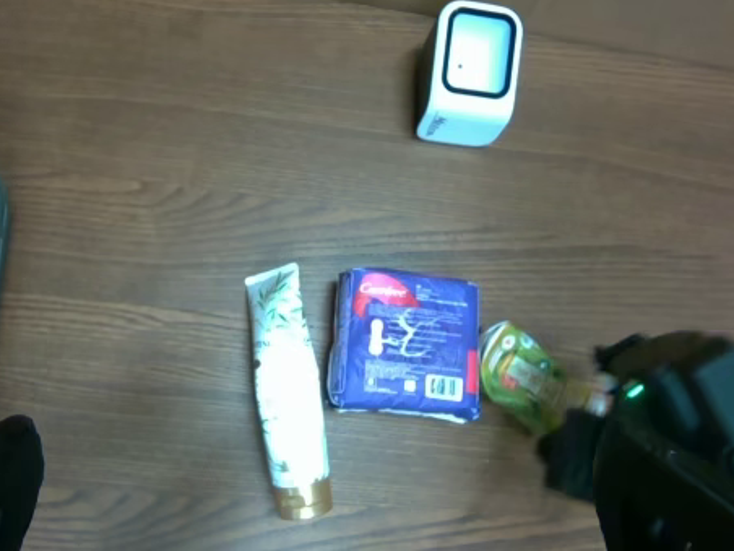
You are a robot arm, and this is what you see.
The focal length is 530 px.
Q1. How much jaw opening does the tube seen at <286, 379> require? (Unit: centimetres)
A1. 5.3

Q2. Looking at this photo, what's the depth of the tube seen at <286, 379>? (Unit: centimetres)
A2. 44.5

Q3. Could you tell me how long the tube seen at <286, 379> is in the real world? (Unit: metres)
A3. 0.209

